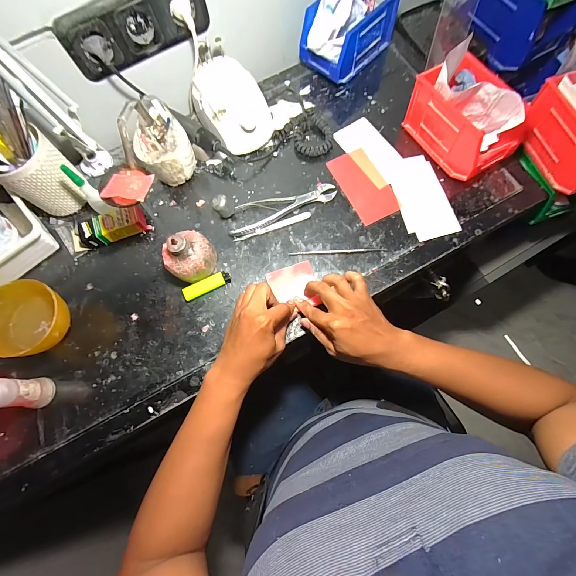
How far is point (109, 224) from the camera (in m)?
0.474
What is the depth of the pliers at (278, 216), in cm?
49.8
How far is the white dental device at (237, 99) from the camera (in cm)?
50.2
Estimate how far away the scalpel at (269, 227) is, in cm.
49.3
